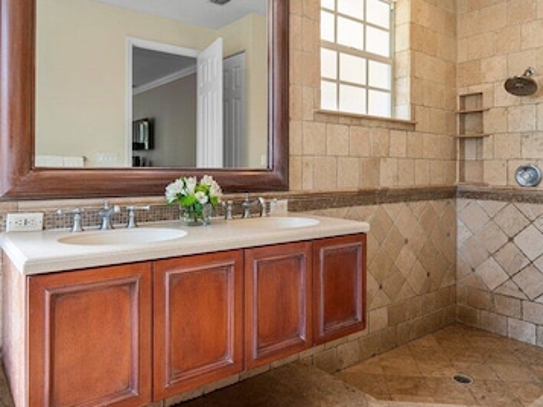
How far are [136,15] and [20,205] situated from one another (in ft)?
3.03

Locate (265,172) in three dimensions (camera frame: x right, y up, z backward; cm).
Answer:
(-3, 17, -219)

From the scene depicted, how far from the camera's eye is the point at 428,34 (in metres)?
3.01

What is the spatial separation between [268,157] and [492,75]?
2.01 metres

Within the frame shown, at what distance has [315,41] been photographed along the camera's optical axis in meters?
2.36

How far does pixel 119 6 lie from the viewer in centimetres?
175

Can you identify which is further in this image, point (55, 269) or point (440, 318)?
point (440, 318)

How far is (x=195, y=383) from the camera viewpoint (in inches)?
58.0

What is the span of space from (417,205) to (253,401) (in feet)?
5.65

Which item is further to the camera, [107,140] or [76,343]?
[107,140]

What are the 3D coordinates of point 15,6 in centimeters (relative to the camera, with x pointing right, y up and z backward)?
(-93, 72, -150)

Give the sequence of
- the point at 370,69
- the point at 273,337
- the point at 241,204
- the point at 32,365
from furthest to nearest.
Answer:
the point at 370,69 → the point at 241,204 → the point at 273,337 → the point at 32,365

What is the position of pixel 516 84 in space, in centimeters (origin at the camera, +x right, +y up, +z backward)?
(169, 83, -278)

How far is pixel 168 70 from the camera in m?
1.90

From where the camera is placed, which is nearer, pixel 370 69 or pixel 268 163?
pixel 268 163

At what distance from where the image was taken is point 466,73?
10.5 feet

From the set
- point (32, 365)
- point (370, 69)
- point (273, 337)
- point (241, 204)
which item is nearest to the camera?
point (32, 365)

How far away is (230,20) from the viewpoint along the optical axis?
2060mm

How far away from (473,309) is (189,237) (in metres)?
2.59

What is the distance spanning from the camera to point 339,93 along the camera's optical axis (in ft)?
8.69

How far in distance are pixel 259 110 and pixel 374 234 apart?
1156mm

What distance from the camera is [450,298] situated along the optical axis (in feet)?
10.8

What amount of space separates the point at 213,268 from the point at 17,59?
1.05 m
